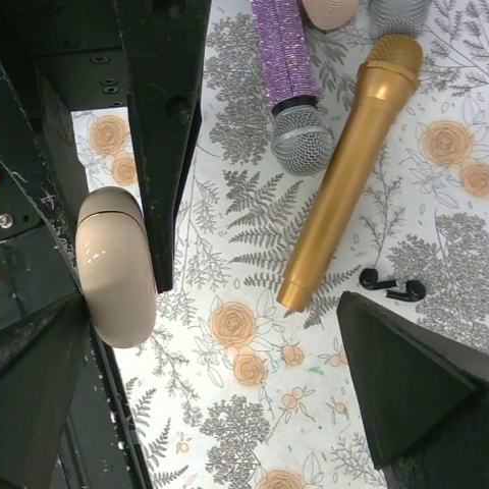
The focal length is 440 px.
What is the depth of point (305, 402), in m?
0.372
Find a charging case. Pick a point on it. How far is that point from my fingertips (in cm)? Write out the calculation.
Where the fingertips would meet: at (213, 303), depth ~ 14.9 cm
Charging case: at (114, 259), depth ~ 13.5 cm
Ahead = object depth - fingertip depth = 13.5 - 14.9 = -1.4 cm
Right of the fingertips ~ -3.0 cm
Down from the fingertips ~ -1.5 cm
Total distance = sqrt(ahead**2 + right**2 + down**2) = sqrt((-1.4)**2 + (-3.0)**2 + (-1.5)**2) = 3.6 cm
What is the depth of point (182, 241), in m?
0.403
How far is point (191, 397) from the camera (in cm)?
38.9
